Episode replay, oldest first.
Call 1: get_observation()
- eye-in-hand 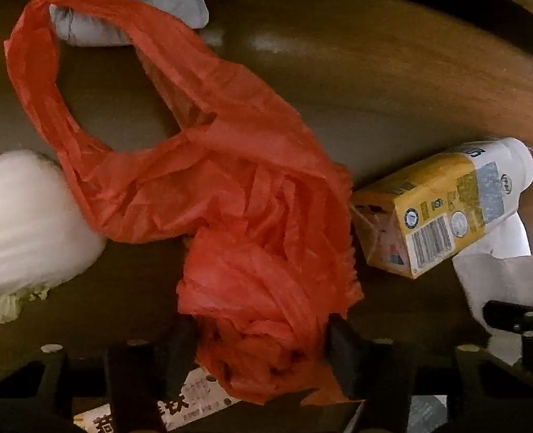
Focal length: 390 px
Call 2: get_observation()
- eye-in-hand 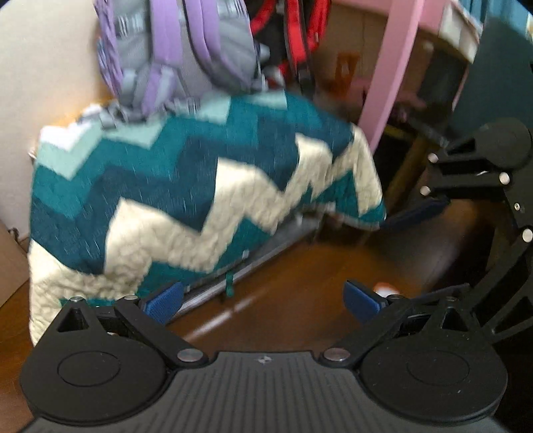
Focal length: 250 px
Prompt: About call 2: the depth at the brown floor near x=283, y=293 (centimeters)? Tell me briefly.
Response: The camera is 63.5 cm from the brown floor near x=283, y=293.

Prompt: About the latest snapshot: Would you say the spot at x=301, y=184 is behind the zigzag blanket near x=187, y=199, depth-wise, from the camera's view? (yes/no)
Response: yes

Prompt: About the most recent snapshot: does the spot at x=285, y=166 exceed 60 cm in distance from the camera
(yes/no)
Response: no

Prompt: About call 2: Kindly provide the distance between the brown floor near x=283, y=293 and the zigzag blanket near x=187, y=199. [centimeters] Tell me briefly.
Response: About 42.6 cm.

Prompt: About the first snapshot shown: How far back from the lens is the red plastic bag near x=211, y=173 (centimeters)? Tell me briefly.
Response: Estimated at 13.6 cm.

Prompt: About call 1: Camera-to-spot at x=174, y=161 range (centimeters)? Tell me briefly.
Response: The spot at x=174, y=161 sits about 13.9 cm away.

